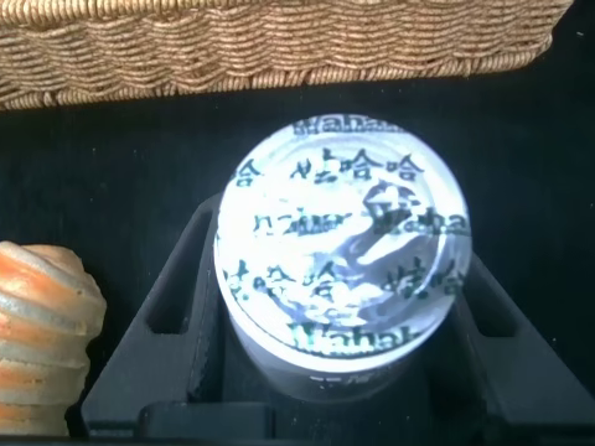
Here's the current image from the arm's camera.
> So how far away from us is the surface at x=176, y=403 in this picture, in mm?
65 millimeters.
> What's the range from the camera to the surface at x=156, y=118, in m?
0.210 meters.
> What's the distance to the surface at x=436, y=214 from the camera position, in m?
0.075 meters.
